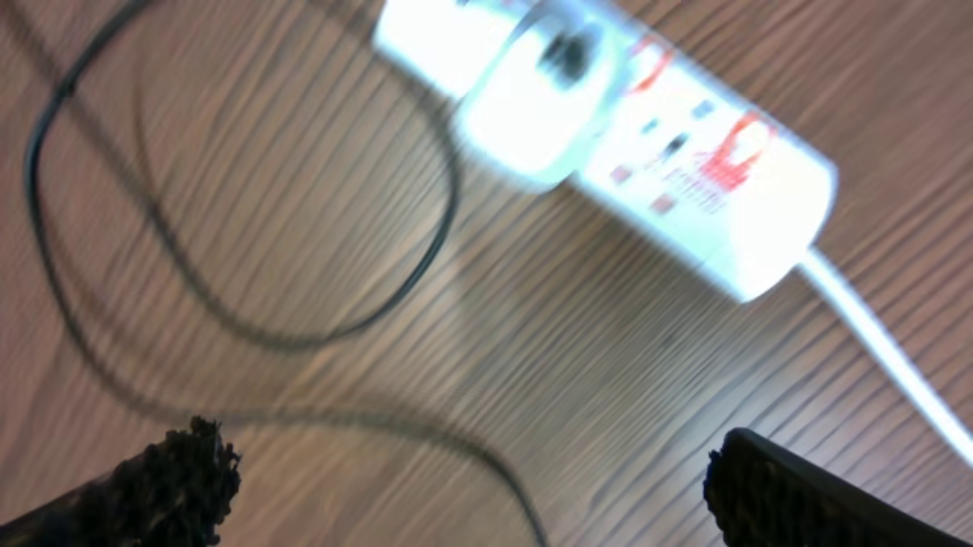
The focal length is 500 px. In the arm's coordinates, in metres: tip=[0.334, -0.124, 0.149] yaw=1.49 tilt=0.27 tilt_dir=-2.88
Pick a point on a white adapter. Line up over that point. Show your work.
White adapter: at (593, 108)
Where the gripper would land: (513, 287)
Offset right in the picture ≈ 0.030 m
Offset up in the picture ≈ 0.078 m
Picture right, in the arm's axes = (cos(yaw), sin(yaw)) = (cos(1.49), sin(1.49)) = (0.081, 0.997)
Picture up, in the arm's axes = (-sin(yaw), cos(yaw)) = (-0.997, 0.081)
Move = offset right × picture right + offset up × picture up = 0.030 × (0.081, 0.997) + 0.078 × (-0.997, 0.081) = (-0.075, 0.036) m
New position = tip + move = (0.334, -0.124) + (-0.075, 0.036) = (0.259, -0.088) m
Distance to move = √((-0.075)² + 0.036²) = 0.083 m
Lined up before moving (within 0.02 m)? 0.083 ≥ 0.02, so no
